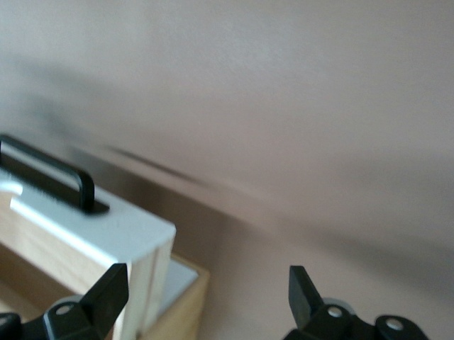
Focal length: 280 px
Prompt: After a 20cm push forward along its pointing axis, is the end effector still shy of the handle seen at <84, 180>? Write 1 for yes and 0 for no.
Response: 0

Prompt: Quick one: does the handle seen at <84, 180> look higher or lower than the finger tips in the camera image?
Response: higher

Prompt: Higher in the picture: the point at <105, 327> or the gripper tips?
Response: the gripper tips

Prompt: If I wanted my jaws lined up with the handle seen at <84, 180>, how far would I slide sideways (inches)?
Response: left 5

